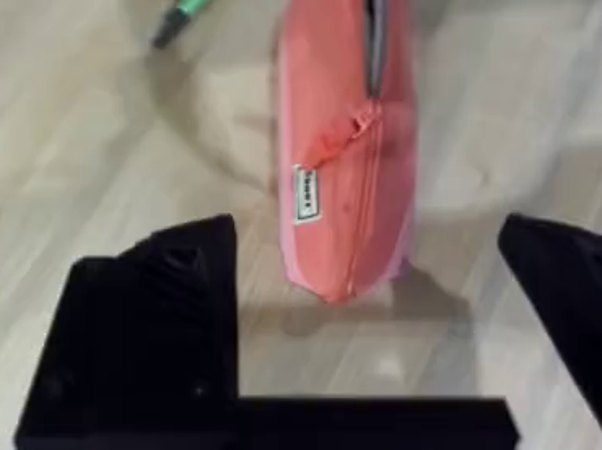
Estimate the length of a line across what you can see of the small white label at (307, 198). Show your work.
Physical size ≈ 2.9 cm
Endpoints: (307, 171), (307, 221)
Size in the image = 221 - 171 = 50 px
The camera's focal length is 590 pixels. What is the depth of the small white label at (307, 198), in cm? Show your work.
Depth = focal length × physical size / size in the image = 590 × 2.9 / 50 = 34.2 cm
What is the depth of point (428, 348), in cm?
36.2
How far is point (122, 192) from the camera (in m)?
0.391
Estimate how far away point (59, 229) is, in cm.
38.5
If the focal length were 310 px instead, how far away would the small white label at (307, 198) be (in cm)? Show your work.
Depth = focal length × physical size / size in the image = 310 × 2.9 / 50 = 18.0 cm
